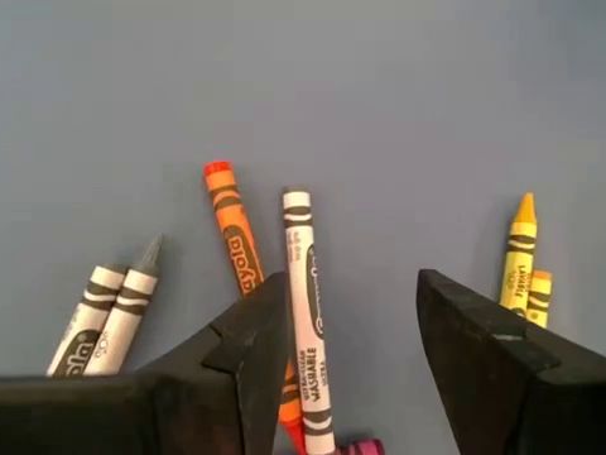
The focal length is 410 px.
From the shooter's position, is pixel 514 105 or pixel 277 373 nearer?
pixel 277 373

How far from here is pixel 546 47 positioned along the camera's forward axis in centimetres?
16.9

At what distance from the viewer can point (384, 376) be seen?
134 mm

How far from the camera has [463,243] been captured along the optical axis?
14.7 centimetres

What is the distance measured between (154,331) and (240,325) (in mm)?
60

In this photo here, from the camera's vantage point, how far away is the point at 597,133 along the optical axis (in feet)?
0.549

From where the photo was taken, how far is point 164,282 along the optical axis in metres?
0.126

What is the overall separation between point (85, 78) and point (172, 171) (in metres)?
0.040

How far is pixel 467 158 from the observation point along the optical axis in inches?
6.02

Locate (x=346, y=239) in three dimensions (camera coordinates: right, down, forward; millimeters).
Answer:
(15, 4, 139)

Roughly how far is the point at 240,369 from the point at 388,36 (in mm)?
139

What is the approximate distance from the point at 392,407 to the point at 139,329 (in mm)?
83

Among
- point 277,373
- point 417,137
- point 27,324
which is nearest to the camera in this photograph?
point 277,373

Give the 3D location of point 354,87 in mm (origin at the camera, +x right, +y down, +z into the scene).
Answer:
(19, -51, 148)

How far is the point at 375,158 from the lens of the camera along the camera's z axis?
0.146 metres

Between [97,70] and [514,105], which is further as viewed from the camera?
[514,105]

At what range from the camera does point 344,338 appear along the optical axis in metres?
0.134

